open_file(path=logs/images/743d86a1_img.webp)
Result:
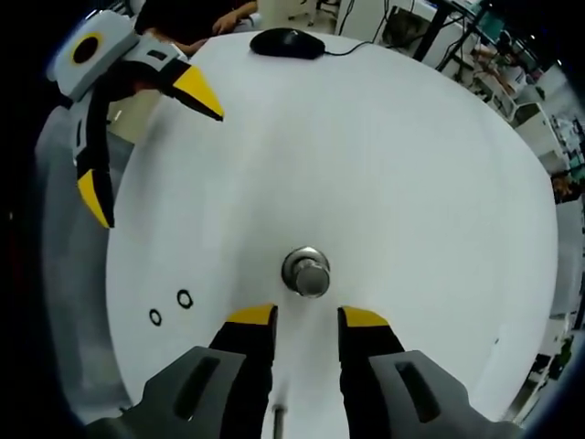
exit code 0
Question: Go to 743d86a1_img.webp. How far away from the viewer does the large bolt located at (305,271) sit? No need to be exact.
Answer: approx. 92 millimetres

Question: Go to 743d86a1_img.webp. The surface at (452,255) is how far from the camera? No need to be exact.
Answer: approx. 160 millimetres

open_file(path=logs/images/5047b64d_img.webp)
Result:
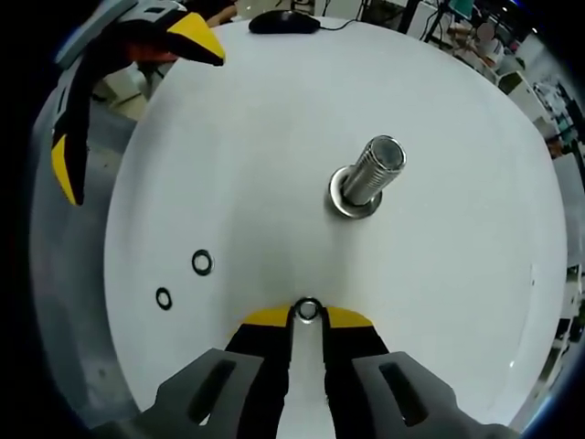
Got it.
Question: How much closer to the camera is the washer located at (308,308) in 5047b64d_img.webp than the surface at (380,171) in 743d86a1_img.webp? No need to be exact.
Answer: 50 millimetres

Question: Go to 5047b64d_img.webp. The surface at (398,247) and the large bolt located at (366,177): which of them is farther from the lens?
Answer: the surface at (398,247)

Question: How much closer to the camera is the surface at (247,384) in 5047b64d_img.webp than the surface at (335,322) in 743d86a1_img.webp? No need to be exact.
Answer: 107 millimetres

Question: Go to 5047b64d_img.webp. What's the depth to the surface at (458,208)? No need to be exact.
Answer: approx. 135 millimetres

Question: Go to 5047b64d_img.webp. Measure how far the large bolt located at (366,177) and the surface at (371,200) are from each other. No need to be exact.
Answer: approx. 37 millimetres

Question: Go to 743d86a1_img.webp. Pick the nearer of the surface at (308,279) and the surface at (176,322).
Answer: the surface at (308,279)

